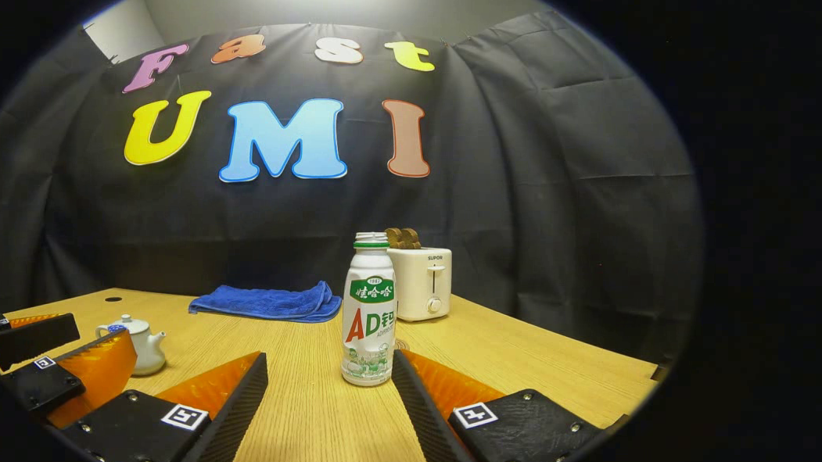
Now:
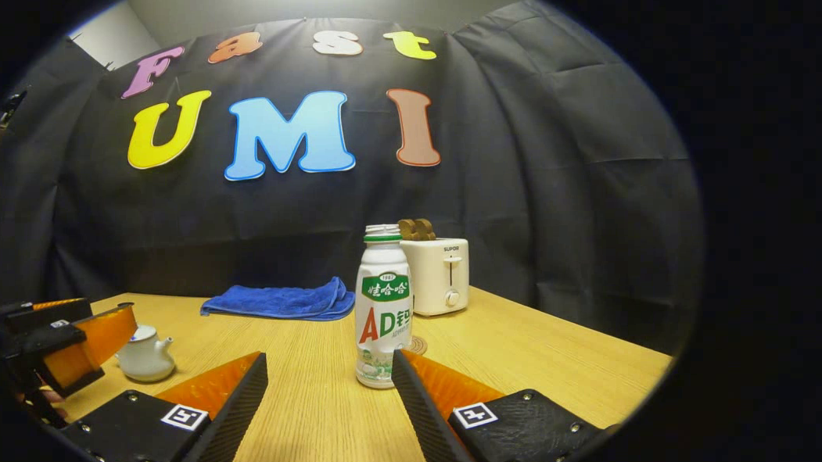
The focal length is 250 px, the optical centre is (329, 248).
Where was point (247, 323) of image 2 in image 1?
[235, 322]
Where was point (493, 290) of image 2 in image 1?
[474, 299]
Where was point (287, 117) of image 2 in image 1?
[283, 122]
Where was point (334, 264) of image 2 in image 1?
[321, 269]
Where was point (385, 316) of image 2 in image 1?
[371, 316]
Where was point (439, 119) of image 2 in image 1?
[432, 132]
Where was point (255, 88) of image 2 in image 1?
[254, 91]
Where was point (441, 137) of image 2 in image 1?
[432, 149]
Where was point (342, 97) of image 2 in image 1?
[338, 105]
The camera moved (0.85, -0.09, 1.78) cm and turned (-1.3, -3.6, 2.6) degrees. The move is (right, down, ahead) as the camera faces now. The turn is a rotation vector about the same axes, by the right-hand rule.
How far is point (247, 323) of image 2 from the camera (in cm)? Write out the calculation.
In image 1: (235, 322)
Lens distortion: too large to triangulate
Depth ≈ 46.1 cm
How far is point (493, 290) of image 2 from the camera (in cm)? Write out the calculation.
In image 1: (474, 299)
Lens distortion: too large to triangulate
Depth ≈ 64.1 cm
